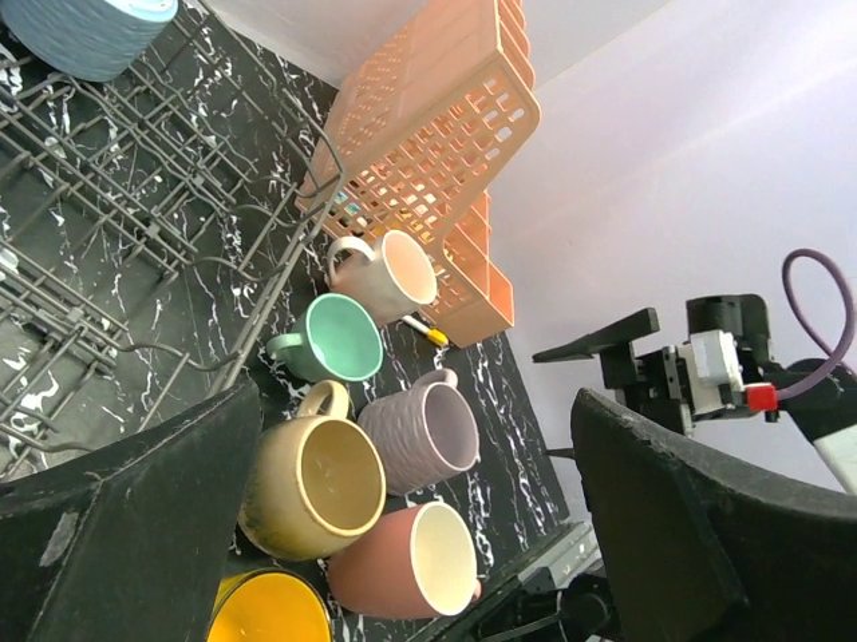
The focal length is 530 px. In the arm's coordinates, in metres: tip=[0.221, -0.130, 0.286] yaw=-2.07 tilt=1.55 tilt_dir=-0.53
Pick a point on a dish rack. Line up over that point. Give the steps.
Dish rack: pixel (135, 170)
Spot straight below the gripper: (25, 547)
Gap right in the image ≈ -0.042 m (as if seen from straight overhead; perspective puts the point's pixel right of the landing spot)
Gap up in the image ≈ 0.294 m
Image right, in the arm's axes = (cos(yaw), sin(yaw)) = (cos(-2.07), sin(-2.07)) = (-0.479, -0.878)
Image up, in the arm's axes = (-sin(yaw), cos(yaw)) = (0.878, -0.479)
Move = gap right * image right + gap up * image up = -0.042 * (-0.479, -0.878) + 0.294 * (0.878, -0.479) = (0.278, -0.104) m
New position = tip + move = (0.221, -0.130) + (0.278, -0.104) = (0.499, -0.234) m
Length of the move = sqrt(0.278^2 + (-0.104)^2) = 0.297 m
Lined up before moving (within 0.02 m)? 0.297 >= 0.02, so no
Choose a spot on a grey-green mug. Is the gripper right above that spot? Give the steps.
Grey-green mug: pixel (331, 341)
Spot straight below the gripper: (25, 547)
Gap right in the image ≈ 0.174 m
Gap up in the image ≈ 0.230 m
Image right, in the arm's axes = (cos(yaw), sin(yaw)) = (cos(-2.07), sin(-2.07)) = (-0.479, -0.878)
Image up, in the arm's axes = (-sin(yaw), cos(yaw)) = (0.878, -0.479)
Move = gap right * image right + gap up * image up = 0.174 * (-0.479, -0.878) + 0.230 * (0.878, -0.479) = (0.119, -0.263) m
New position = tip + move = (0.221, -0.130) + (0.119, -0.263) = (0.340, -0.393) m
Length of the move = sqrt(0.119^2 + (-0.263)^2) = 0.289 m
Lined up (within 0.02 m)? 0.289 >= 0.02, so no
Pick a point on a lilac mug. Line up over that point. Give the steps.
Lilac mug: pixel (421, 428)
Spot straight below the gripper: (25, 547)
Gap right in the image ≈ 0.240 m
Gap up in the image ≈ 0.141 m
Image right, in the arm's axes = (cos(yaw), sin(yaw)) = (cos(-2.07), sin(-2.07)) = (-0.479, -0.878)
Image up, in the arm's axes = (-sin(yaw), cos(yaw)) = (0.878, -0.479)
Move = gap right * image right + gap up * image up = 0.240 * (-0.479, -0.878) + 0.141 * (0.878, -0.479) = (0.009, -0.278) m
New position = tip + move = (0.221, -0.130) + (0.009, -0.278) = (0.230, -0.408) m
Length of the move = sqrt(0.009^2 + (-0.278)^2) = 0.278 m
Lined up before moving (within 0.02 m)? 0.278 >= 0.02, so no
